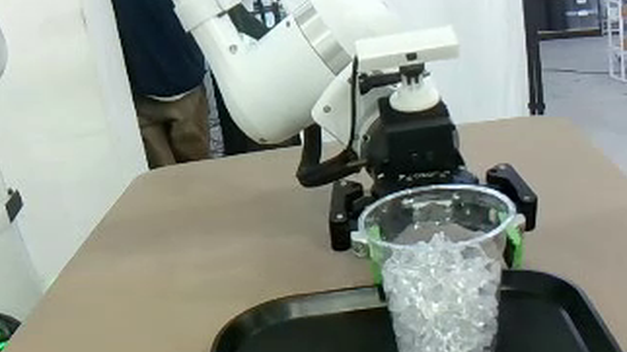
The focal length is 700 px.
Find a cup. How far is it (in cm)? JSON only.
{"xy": [444, 296], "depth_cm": 38.5}
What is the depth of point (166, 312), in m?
0.570
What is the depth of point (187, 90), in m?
2.161
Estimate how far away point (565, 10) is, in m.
5.602
